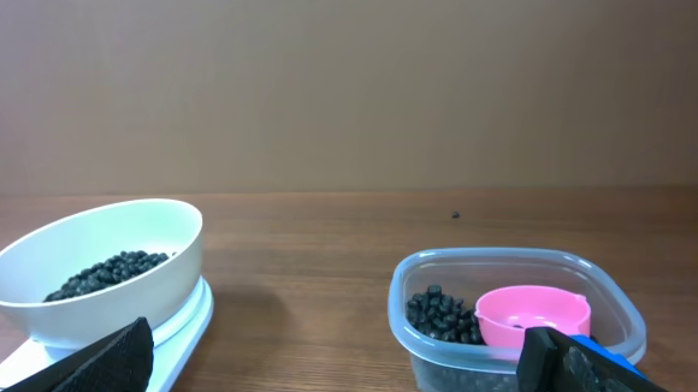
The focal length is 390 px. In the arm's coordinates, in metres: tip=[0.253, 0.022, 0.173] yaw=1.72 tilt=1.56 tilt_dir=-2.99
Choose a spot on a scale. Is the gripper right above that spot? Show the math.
Scale: pixel (176, 334)
Spot straight below the gripper: below the image
Gap right in the image: about -0.154 m
Gap up in the image: about 0.180 m
Image right, in the arm's axes = (cos(yaw), sin(yaw)) = (cos(1.72), sin(1.72)) = (-0.149, 0.989)
Image up, in the arm's axes = (-sin(yaw), cos(yaw)) = (-0.989, -0.149)
Move = gap right * image right + gap up * image up = -0.154 * (-0.149, 0.989) + 0.180 * (-0.989, -0.149) = (-0.155, -0.179) m
New position = tip + move = (0.253, 0.022) + (-0.155, -0.179) = (0.098, -0.157) m
Length of the move = sqrt((-0.155)^2 + (-0.179)^2) = 0.237 m
Lined up (within 0.02 m)? 0.237 >= 0.02, so no
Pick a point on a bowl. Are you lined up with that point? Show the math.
Bowl: pixel (149, 225)
Spot straight below the gripper: below the image
Gap right in the image: about -0.210 m
Gap up in the image: about 0.283 m
Image right, in the arm's axes = (cos(yaw), sin(yaw)) = (cos(1.72), sin(1.72)) = (-0.149, 0.989)
Image up, in the arm's axes = (-sin(yaw), cos(yaw)) = (-0.989, -0.149)
Move = gap right * image right + gap up * image up = -0.210 * (-0.149, 0.989) + 0.283 * (-0.989, -0.149) = (-0.249, -0.250) m
New position = tip + move = (0.253, 0.022) + (-0.249, -0.250) = (0.004, -0.228) m
Length of the move = sqrt((-0.249)^2 + (-0.250)^2) = 0.353 m
Lined up (within 0.02 m)? 0.353 >= 0.02, so no
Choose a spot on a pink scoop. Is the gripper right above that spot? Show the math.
Pink scoop: pixel (516, 308)
Spot straight below the gripper: below the image
Gap right in the image: about 0.127 m
Gap up in the image: about 0.169 m
Image right, in the arm's axes = (cos(yaw), sin(yaw)) = (cos(1.72), sin(1.72)) = (-0.149, 0.989)
Image up, in the arm's axes = (-sin(yaw), cos(yaw)) = (-0.989, -0.149)
Move = gap right * image right + gap up * image up = 0.127 * (-0.149, 0.989) + 0.169 * (-0.989, -0.149) = (-0.186, 0.100) m
New position = tip + move = (0.253, 0.022) + (-0.186, 0.100) = (0.067, 0.122) m
Length of the move = sqrt((-0.186)^2 + 0.100^2) = 0.211 m
Lined up (within 0.02 m)? 0.211 >= 0.02, so no
